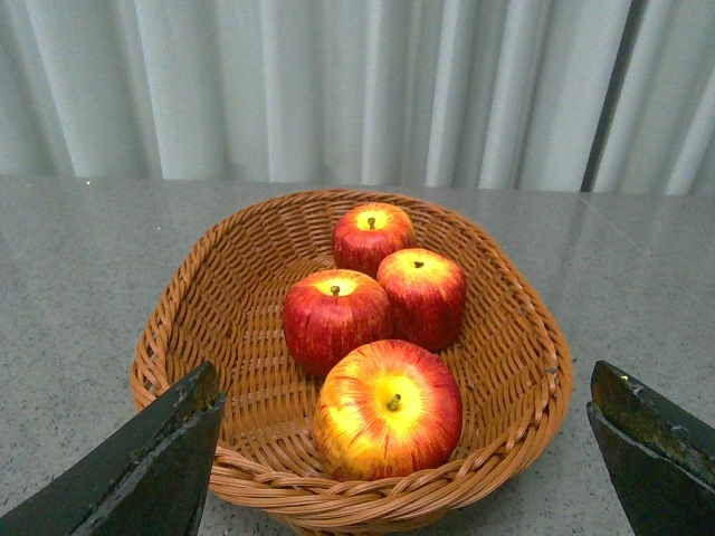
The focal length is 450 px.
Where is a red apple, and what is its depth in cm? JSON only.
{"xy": [422, 284], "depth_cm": 29.8}
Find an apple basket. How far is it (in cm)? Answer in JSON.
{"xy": [217, 315], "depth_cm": 32.1}
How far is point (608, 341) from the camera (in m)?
0.363
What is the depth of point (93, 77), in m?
0.624
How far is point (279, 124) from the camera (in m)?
0.642
